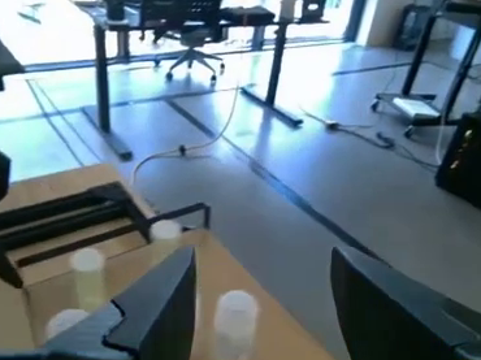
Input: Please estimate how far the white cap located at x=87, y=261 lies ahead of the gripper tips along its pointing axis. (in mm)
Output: 208 millimetres
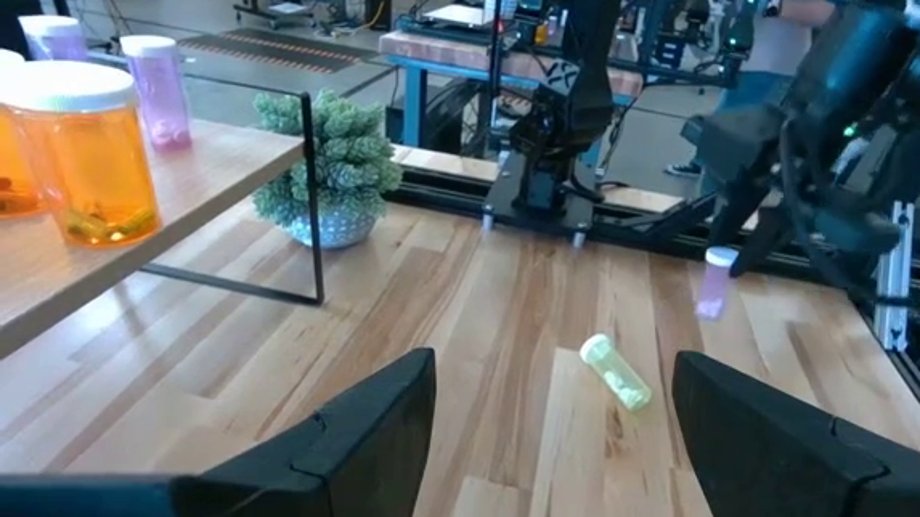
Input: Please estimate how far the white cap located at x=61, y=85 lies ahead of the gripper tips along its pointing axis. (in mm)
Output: 121 millimetres
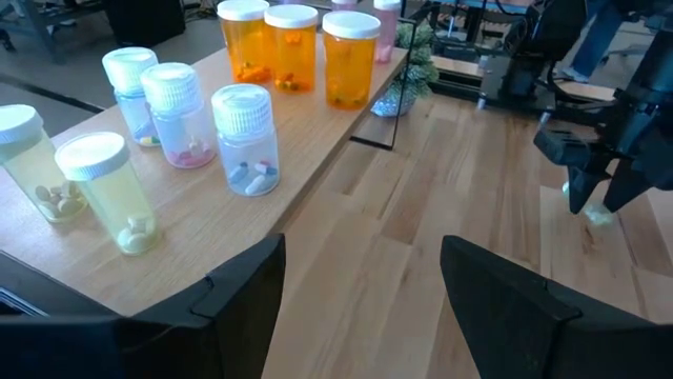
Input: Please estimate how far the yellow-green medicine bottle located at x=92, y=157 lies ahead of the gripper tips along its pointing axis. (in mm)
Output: 44 millimetres
